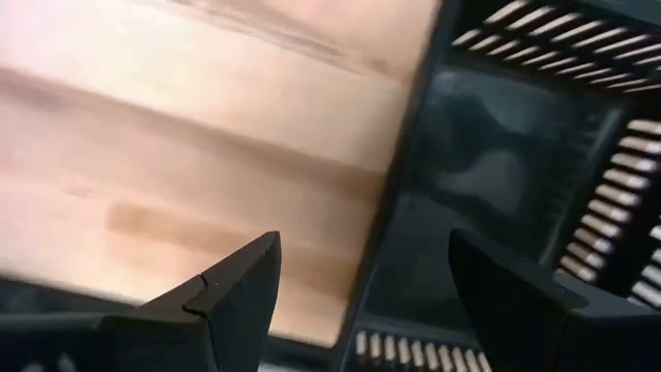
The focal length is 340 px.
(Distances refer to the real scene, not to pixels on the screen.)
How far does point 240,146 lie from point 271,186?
0.021 meters

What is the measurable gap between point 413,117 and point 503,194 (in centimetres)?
5.6

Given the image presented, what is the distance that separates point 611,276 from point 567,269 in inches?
0.70

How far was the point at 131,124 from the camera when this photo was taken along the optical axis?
13.5 cm

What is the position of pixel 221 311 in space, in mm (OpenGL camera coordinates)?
(-21, -23, -62)

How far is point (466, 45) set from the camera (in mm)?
128

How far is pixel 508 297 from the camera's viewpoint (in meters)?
0.076

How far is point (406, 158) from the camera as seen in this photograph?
14.2cm

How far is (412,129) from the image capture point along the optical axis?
0.451 ft

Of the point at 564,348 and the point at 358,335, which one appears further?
the point at 358,335

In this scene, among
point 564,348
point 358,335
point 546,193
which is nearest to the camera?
point 564,348

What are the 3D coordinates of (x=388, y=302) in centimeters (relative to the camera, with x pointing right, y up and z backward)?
(2.6, -5.7, -16.7)

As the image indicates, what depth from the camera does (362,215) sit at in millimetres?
152

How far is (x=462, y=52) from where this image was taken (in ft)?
0.424

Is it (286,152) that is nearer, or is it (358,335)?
(286,152)

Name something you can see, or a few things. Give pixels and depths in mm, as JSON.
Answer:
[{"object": "black basket", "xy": [516, 176], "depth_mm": 148}]

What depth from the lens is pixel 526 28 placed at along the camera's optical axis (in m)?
0.120

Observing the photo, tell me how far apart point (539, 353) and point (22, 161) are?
0.191m
